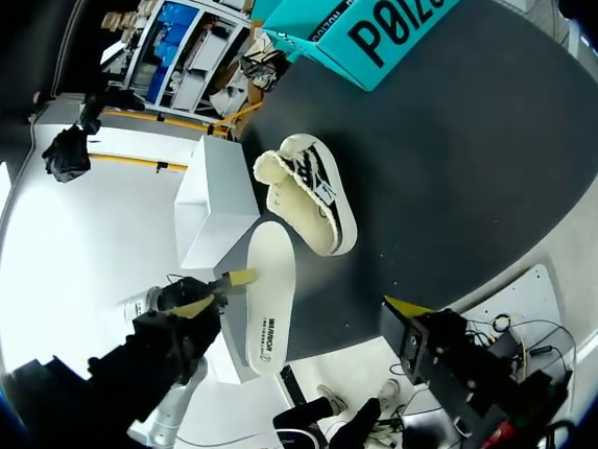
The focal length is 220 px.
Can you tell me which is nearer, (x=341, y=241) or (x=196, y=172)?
(x=341, y=241)

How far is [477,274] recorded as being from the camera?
21.5 cm

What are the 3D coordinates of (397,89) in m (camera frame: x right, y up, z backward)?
(0.171, 0.237, -0.303)

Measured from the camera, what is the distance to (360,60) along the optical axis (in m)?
0.276

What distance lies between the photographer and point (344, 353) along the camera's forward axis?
122.4 cm

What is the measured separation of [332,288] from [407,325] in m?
0.325

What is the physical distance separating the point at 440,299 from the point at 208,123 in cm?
277.0

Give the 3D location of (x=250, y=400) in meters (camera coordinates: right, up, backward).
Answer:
(-0.372, -1.346, -1.254)

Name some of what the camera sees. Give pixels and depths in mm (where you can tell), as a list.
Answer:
- insole [268,288]: 311 mm
- shoe [304,191]

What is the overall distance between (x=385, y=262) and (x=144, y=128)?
239.1cm

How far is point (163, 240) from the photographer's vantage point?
4.896 feet

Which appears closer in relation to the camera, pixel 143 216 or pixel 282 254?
pixel 282 254

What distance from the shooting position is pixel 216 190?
1.703 ft

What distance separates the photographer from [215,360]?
1.172 metres

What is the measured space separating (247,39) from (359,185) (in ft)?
8.555

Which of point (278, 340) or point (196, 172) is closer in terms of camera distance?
point (278, 340)

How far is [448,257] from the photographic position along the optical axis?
25.0cm

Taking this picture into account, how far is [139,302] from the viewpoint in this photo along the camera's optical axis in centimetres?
30.4
